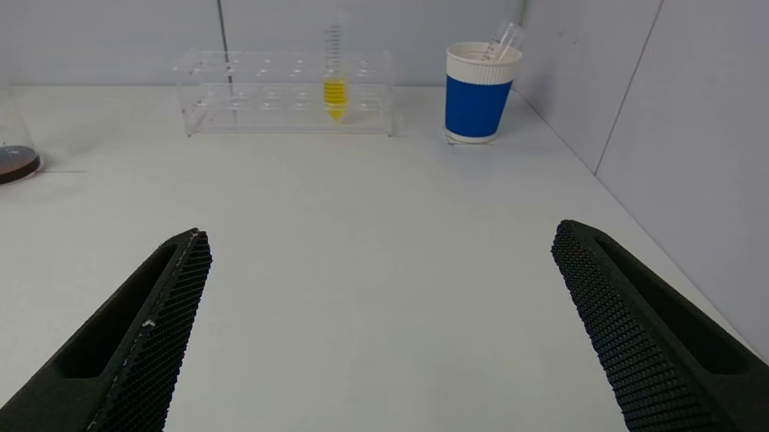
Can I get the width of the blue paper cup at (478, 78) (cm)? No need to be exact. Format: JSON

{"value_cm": 6}

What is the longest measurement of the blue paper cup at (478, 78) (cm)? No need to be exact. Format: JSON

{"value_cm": 11}

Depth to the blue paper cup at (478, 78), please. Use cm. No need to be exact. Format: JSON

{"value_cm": 46}

